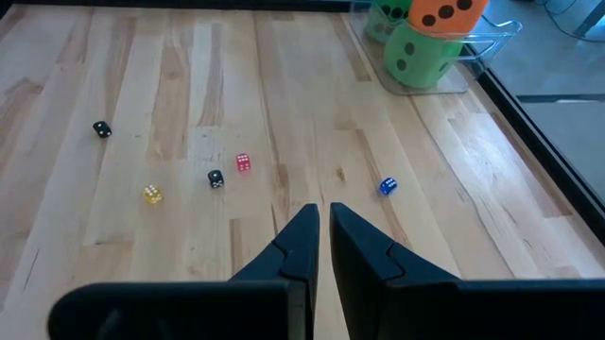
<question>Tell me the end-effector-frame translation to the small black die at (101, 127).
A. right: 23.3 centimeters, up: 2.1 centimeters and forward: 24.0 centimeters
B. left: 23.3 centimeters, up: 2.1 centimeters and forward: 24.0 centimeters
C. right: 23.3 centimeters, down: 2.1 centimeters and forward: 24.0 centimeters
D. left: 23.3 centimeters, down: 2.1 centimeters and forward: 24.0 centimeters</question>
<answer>D</answer>
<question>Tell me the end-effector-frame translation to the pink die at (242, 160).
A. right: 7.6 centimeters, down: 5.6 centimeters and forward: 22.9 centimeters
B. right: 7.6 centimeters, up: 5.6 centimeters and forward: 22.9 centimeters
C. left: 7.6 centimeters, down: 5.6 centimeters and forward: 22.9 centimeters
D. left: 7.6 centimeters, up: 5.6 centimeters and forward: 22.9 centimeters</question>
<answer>C</answer>
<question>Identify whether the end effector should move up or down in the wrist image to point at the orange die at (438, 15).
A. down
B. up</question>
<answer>B</answer>
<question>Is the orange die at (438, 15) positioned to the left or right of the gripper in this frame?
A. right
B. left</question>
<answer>A</answer>
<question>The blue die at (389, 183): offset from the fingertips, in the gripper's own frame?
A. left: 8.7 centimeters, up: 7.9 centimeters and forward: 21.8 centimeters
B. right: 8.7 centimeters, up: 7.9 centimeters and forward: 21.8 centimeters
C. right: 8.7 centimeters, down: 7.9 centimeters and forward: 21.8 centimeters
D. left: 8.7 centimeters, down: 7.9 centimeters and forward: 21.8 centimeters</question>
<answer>C</answer>
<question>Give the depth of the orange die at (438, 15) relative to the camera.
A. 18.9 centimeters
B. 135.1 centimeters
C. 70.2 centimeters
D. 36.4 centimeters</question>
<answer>D</answer>
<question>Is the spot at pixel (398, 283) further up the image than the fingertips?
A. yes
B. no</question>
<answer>B</answer>
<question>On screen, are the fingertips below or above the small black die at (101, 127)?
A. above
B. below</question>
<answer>B</answer>
